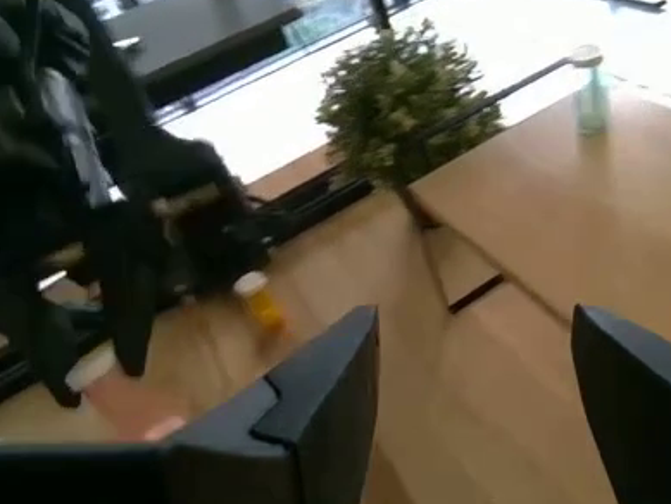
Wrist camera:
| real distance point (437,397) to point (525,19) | 3125 mm |
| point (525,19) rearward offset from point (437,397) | 2575 mm |
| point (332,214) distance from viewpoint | 722 mm |
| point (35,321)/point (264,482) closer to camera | point (264,482) |
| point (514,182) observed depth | 392 mm |
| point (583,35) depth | 2661 mm |
